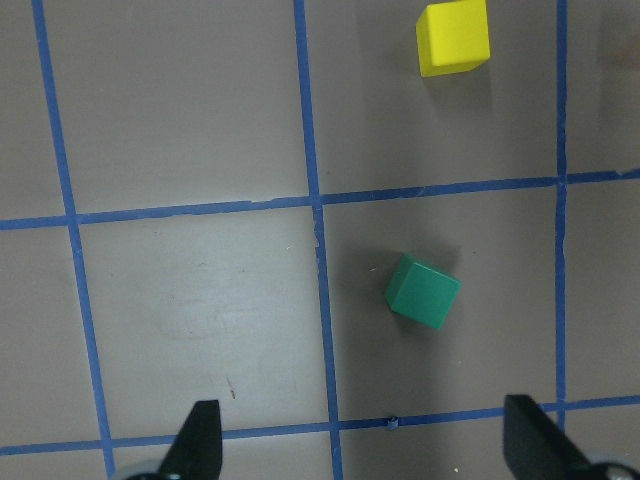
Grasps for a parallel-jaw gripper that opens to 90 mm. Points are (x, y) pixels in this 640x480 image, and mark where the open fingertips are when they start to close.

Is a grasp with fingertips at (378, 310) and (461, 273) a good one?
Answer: Yes

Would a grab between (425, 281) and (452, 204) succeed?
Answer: No

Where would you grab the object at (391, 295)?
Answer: [[379, 302], [453, 265]]

